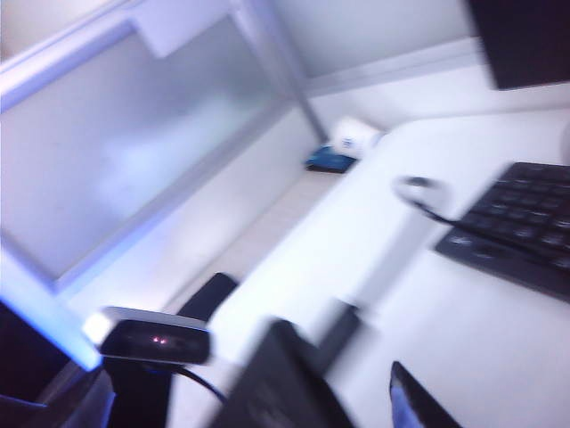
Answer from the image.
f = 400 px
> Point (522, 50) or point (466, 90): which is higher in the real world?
Point (522, 50) is higher.
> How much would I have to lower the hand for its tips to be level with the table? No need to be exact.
I'd estimate 22 centimeters.
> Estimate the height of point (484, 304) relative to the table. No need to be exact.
It's 0 centimeters up.
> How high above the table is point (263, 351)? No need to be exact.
It's 18 centimeters up.
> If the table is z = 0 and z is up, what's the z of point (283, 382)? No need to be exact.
Its height is 18 centimeters.
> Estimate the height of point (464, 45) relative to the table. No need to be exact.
It's 10 centimeters up.
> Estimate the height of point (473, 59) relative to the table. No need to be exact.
It's 8 centimeters up.
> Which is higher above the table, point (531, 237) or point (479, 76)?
Point (479, 76) is higher.
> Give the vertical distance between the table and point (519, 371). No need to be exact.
It's 0 centimeters up.
